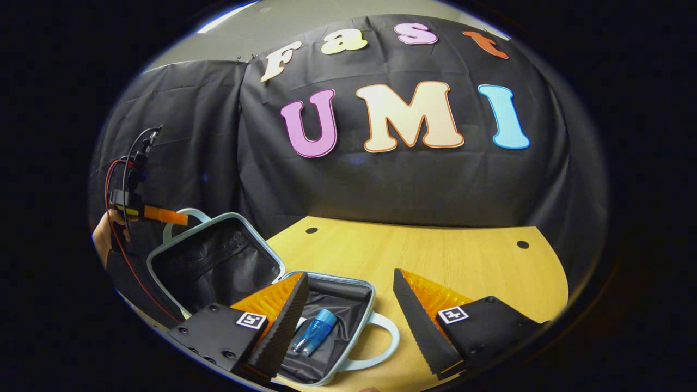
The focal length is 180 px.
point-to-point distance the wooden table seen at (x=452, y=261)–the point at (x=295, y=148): 78 cm.
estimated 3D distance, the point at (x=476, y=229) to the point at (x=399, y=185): 39 cm.
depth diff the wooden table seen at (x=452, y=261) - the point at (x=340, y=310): 11 cm.
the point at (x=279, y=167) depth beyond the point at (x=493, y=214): 26 cm.
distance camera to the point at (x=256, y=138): 79 cm.
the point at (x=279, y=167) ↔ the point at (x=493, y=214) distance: 100 cm.
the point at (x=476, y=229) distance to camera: 57 cm.
